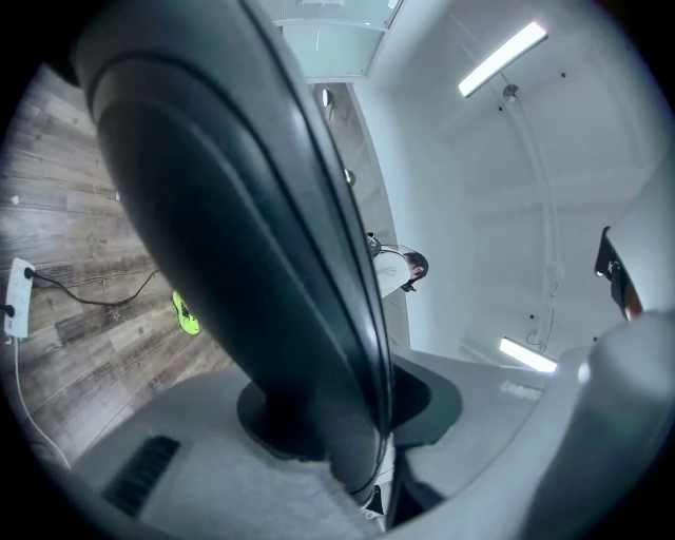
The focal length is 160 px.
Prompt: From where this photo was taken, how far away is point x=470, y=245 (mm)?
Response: 2483 millimetres

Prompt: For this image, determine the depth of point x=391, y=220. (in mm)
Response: 2247 millimetres

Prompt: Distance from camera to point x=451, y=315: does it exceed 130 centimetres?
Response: yes

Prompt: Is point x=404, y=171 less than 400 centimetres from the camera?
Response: yes

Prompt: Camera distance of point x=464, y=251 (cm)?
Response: 254.4 centimetres

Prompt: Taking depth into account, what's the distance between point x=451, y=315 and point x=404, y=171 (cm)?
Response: 286.3 centimetres

